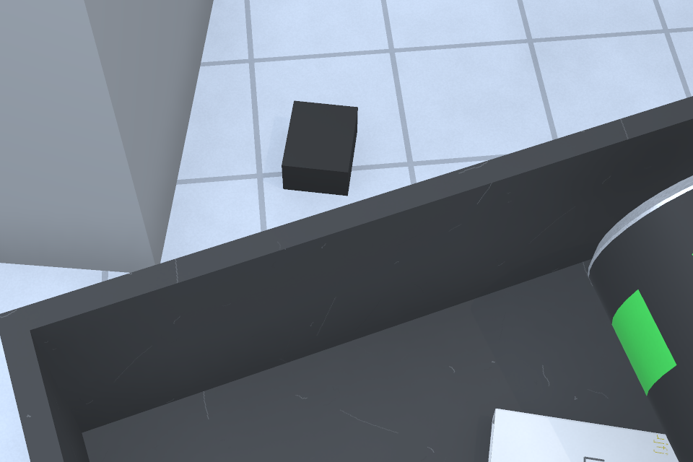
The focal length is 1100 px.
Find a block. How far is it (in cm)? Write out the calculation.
Location: (320, 148)
Edge pixels: (314, 192), (324, 104)
Size in pixels = √((324 - 314)² + (192 - 104)²) = 89 px
Physical size ≈ 3.4 cm
Depth = focal length · physical size / size in pixels = 1100 · 3.4 / 89 = 42.0 cm
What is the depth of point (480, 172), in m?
0.325
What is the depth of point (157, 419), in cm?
36.0
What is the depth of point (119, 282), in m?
0.304
